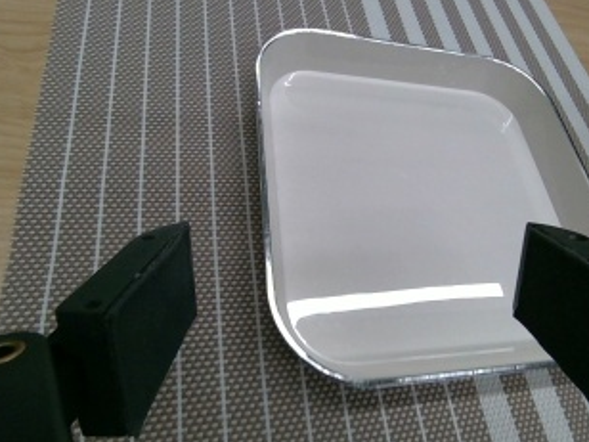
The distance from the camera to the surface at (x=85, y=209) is 0.146 meters.
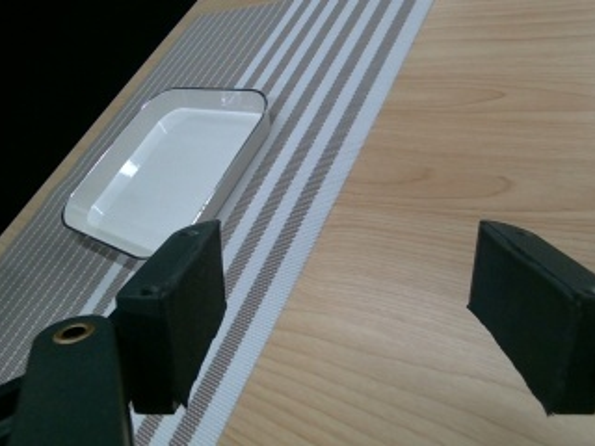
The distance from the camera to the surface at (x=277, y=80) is 0.335 meters.
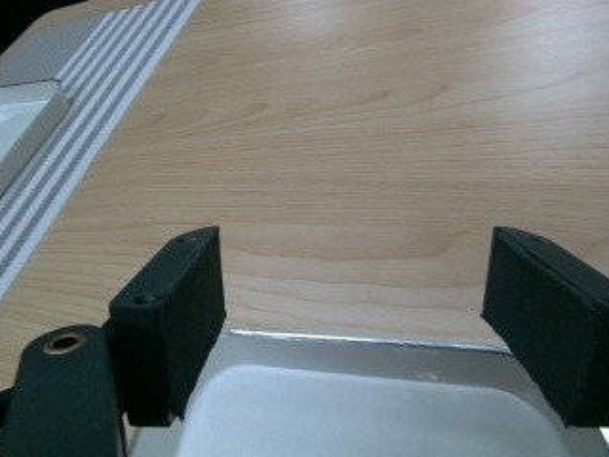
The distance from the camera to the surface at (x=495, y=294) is 0.093 meters.
